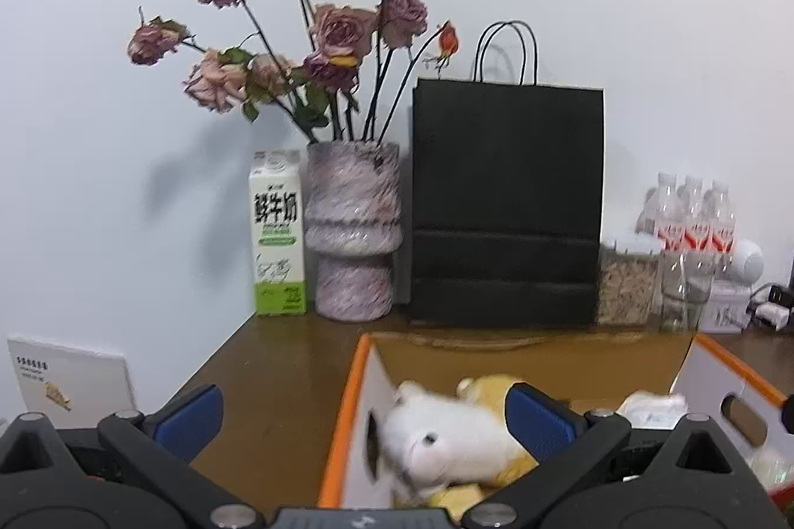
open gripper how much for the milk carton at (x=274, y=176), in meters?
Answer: I'd put it at 0.071 meters.
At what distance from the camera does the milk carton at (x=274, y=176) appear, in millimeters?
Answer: Close to 590 millimeters.
